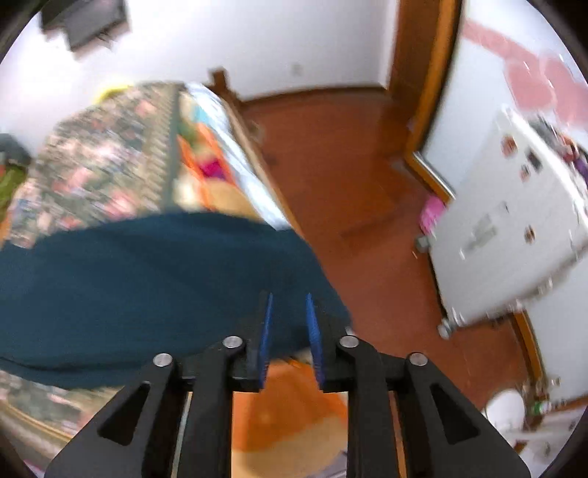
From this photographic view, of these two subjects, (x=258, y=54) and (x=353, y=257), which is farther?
(x=258, y=54)

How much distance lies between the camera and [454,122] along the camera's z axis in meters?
0.668

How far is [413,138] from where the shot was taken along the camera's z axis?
0.918 m

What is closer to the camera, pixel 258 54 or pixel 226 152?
pixel 226 152

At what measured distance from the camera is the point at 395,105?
4.940 feet

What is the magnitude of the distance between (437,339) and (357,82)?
196.8 cm

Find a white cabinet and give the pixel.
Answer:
(515, 221)

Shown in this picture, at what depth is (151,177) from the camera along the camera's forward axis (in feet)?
0.908

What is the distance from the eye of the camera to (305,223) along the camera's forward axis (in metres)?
0.893

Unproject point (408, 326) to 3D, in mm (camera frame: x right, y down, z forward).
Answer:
(414, 283, 665)

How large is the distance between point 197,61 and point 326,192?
1183 mm

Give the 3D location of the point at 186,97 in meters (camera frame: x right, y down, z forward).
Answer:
(-0.226, -0.328, 0.394)

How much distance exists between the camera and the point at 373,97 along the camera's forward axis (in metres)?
1.560

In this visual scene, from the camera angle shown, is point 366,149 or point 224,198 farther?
point 366,149

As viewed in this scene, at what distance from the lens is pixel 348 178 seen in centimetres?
103.0

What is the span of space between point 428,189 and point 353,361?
4.000 ft

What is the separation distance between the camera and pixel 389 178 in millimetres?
1035

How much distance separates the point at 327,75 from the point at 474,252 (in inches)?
65.24
